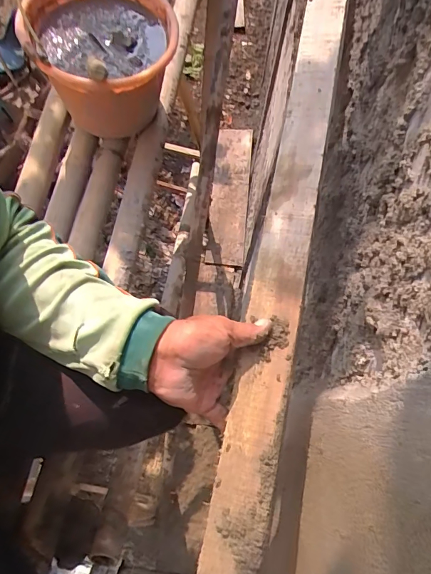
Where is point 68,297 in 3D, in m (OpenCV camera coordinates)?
(-0.137, 0.009, 0.375)

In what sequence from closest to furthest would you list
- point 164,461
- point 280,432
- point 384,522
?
point 384,522, point 280,432, point 164,461

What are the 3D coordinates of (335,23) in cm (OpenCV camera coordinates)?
(16.5, -36.3, 55.0)

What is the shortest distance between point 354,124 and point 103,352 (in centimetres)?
45.0

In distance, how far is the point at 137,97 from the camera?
2.781ft

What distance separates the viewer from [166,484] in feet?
6.583

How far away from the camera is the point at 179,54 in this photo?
1.031m

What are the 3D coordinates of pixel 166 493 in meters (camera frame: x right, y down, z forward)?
(-0.242, 1.017, 2.014)

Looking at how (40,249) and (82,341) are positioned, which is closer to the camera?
(82,341)

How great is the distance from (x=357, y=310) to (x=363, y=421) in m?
0.134

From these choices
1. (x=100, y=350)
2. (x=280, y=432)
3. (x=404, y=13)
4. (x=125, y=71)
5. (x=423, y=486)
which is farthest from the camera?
(x=125, y=71)

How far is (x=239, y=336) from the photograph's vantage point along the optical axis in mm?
394

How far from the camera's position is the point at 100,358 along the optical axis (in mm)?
352

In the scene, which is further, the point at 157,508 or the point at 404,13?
the point at 157,508

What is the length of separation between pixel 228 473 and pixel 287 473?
0.923 feet

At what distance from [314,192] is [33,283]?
31.7 centimetres

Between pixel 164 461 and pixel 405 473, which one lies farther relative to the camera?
pixel 164 461

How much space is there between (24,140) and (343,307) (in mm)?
2492

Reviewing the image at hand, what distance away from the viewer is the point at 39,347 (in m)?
0.405

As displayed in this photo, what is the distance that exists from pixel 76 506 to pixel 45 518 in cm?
10.0

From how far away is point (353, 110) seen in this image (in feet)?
1.940

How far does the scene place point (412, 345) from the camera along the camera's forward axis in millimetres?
322

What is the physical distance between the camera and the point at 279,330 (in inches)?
16.51
